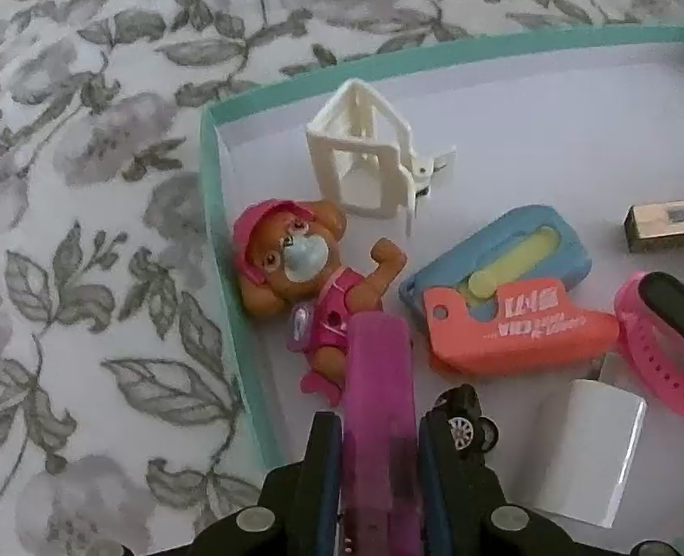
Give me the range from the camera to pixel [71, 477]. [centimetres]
It's 17.5 centimetres away.

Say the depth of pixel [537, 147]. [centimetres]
Pixel [537, 147] sits about 20.9 centimetres away.

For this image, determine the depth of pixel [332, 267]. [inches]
About 6.6 inches.

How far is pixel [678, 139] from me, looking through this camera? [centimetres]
I'd estimate 20.6 centimetres.

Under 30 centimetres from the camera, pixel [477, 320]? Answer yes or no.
yes

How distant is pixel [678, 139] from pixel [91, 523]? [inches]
13.2 inches

